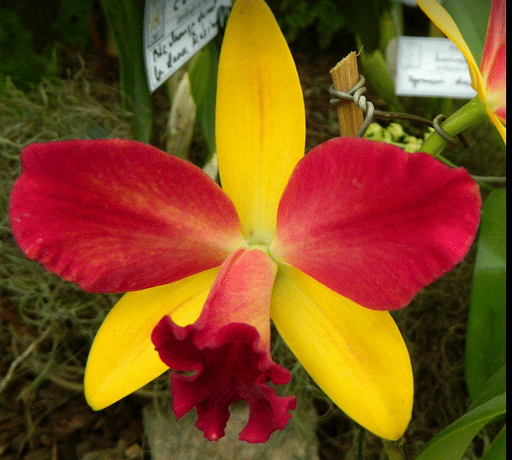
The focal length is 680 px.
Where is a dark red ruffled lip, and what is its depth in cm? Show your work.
Pixel: (229, 353)
Endpoints: (221, 436), (234, 253)
Span in pixels = sqrt((234 - 221)^2 + (436 - 253)^2) = 183 px
Physical span: about 4.6 cm
Depth = focal length * physical span / span in pixels = 680 * 4.6 / 183 = 17.1 cm
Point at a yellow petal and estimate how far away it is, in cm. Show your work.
Pixel: (346, 352)
Endpoints: (279, 267), (408, 423)
Span in pixels = sqrt((408 - 279)^2 + (423 - 267)^2) = 202 px
Physical span: about 5.3 cm
Depth = focal length * physical span / span in pixels = 680 * 5.3 / 202 = 17.8 cm
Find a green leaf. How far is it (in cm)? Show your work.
Pixel: (487, 297)
Endpoints: (476, 396), (497, 190)
Span in pixels = sqrt((497 - 476)^2 + (396 - 190)^2) = 207 px
Physical span: about 7.5 cm
Depth = focal length * physical span / span in pixels = 680 * 7.5 / 207 = 24.6 cm
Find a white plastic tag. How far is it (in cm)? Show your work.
Pixel: (431, 68)
Endpoints: (396, 54), (476, 92)
Span in pixels = sqrt((476 - 396)^2 + (92 - 54)^2) = 89 px
Physical span: about 3.7 cm
Depth = focal length * physical span / span in pixels = 680 * 3.7 / 89 = 28.3 cm
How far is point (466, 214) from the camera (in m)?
0.153
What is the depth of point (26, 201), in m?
0.165
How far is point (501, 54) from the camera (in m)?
0.178
